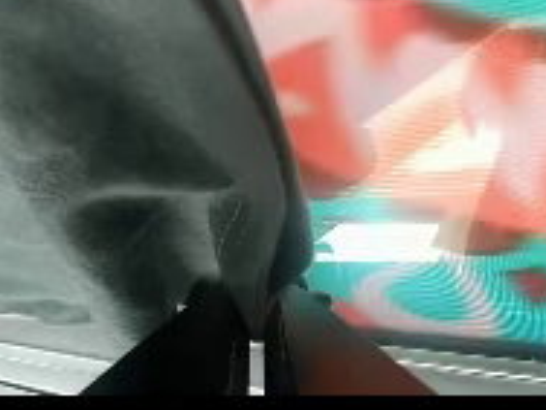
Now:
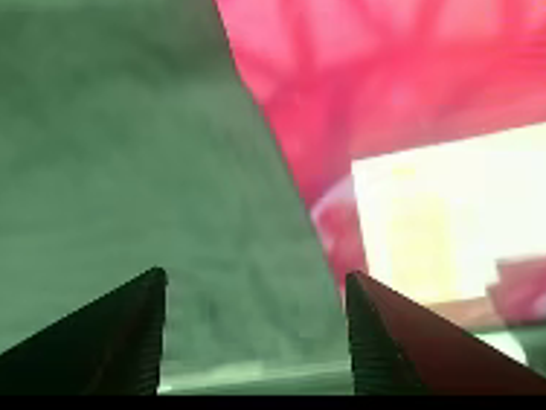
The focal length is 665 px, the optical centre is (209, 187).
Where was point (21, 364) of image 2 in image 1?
on the gripper
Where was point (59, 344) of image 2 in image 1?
on the gripper
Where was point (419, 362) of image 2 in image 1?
on the gripper
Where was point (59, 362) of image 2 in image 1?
on the gripper
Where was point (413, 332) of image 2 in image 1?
on the gripper
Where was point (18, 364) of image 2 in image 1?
on the gripper
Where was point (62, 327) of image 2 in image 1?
on the gripper
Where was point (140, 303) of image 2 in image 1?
on the gripper
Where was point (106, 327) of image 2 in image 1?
on the gripper
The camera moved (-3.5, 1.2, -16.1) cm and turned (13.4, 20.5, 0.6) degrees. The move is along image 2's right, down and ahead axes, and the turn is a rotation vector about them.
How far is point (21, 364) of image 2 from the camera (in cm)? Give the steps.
In image 1: it moves with the camera, so can't triangulate
Estimated depth ~ 11.2 cm
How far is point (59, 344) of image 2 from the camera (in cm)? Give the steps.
In image 1: it moves with the camera, so can't triangulate
Estimated depth ~ 12.1 cm
